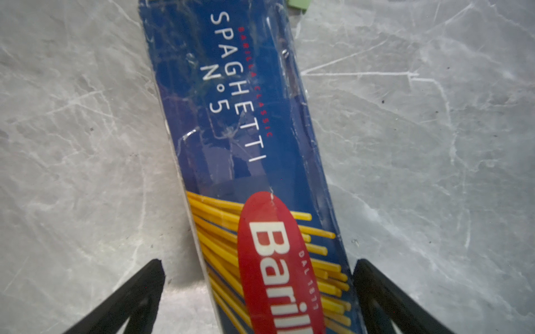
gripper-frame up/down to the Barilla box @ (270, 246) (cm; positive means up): 2.0
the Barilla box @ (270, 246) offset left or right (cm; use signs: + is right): 0.5
